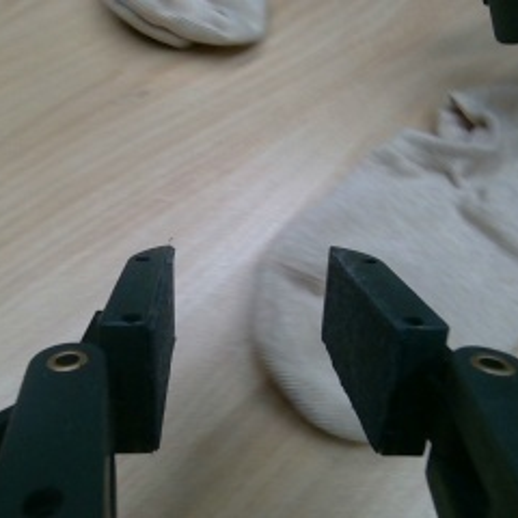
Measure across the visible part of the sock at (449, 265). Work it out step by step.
Real size ≈ 8.6 cm
Edges: (369, 158), (513, 349)
Size in pixels = √((513 − 369)² + (349 − 158)²) = 239 px
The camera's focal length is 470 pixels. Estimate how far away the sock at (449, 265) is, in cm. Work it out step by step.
Depth = focal length × real size ÷ size in pixels = 470 × 8.6 ÷ 239 = 16.9 cm
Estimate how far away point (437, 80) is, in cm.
22.0
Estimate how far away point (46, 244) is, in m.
0.170
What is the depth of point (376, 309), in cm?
7.8
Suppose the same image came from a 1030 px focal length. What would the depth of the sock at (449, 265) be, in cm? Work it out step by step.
Depth = focal length × real size ÷ size in pixels = 1030 × 8.6 ÷ 239 = 37.1 cm
